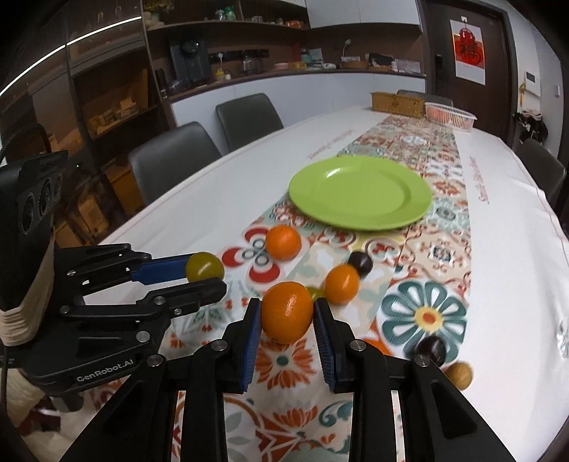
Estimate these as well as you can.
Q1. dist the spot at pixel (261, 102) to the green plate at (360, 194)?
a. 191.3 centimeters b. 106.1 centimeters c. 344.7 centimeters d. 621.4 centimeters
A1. b.

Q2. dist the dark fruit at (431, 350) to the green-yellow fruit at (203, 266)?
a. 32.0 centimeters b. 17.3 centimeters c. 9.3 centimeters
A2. b.

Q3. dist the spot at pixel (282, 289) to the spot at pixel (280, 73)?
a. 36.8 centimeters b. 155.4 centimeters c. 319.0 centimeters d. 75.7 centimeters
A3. b.

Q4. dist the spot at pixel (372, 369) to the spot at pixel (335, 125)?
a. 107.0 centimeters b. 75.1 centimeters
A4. b.

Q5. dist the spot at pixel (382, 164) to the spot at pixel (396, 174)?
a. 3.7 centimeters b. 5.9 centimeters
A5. a.

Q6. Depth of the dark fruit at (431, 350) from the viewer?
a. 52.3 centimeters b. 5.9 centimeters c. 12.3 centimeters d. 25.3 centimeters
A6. c.

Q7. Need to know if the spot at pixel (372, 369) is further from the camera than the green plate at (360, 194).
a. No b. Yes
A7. a.

